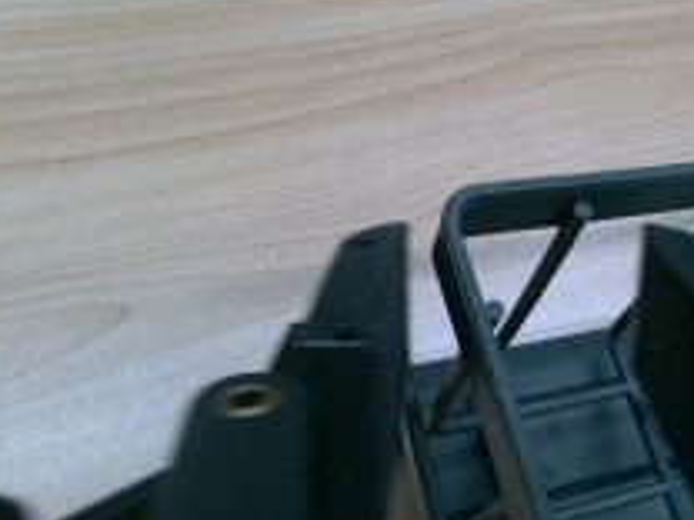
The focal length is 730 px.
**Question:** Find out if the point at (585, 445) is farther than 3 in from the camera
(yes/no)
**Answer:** Yes

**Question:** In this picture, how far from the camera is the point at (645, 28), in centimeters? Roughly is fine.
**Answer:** Approximately 26 cm

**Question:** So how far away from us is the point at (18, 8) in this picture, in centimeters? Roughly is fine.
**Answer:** Approximately 24 cm

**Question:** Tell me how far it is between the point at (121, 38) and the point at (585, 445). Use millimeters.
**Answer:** Approximately 183 mm

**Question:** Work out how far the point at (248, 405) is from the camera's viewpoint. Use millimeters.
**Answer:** Approximately 72 mm

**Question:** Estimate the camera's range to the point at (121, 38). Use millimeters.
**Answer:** Approximately 235 mm

